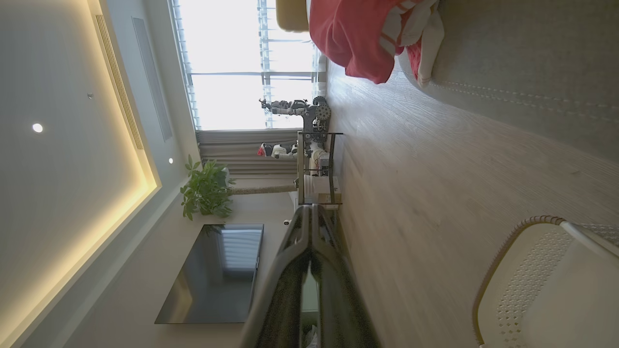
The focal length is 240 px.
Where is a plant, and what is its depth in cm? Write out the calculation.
Location: (205, 188)
Opposite edges: (204, 215), (210, 160)
Size in pixels = sqrt((210 - 204)^2 + (215 - 160)^2) = 55 px
Physical size ≈ 85.3 cm
Depth = focal length * physical size / size in pixels = 240 * 85.3 / 55 = 372.2 cm
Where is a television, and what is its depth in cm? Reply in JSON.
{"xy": [212, 273], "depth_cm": 250.3}
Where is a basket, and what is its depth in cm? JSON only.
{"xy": [547, 285], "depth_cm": 38.4}
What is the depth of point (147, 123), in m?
3.407
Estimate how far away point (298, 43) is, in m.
3.550
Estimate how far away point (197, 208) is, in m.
3.652
